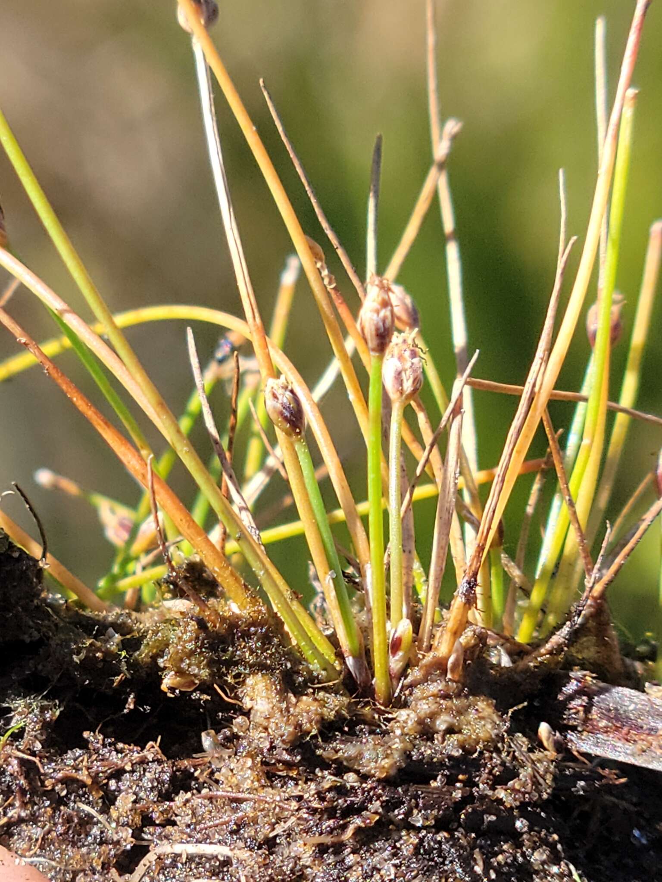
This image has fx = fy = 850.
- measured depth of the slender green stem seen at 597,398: 3 cm
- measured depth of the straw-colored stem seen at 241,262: 3 cm
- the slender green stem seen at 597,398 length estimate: 2 cm
